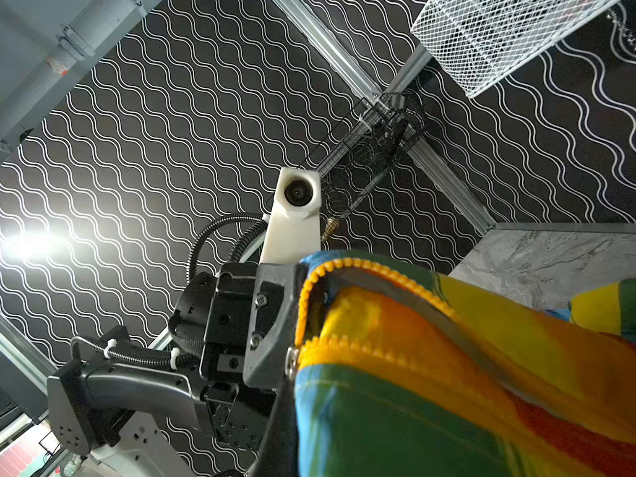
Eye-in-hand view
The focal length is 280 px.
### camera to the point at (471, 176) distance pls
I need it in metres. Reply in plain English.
From where the picture was taken, the point at (471, 176) is about 0.69m away.

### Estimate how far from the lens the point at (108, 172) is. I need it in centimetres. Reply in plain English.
Along the camera's viewing axis, the point at (108, 172) is 65cm out.

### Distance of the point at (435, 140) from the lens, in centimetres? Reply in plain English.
From the viewpoint of this photo, the point at (435, 140) is 69cm away.

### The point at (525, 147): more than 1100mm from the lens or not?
No.

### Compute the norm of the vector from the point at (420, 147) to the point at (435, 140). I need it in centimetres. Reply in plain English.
The distance separating the point at (420, 147) and the point at (435, 140) is roughly 4cm.

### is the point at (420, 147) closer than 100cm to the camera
Yes.

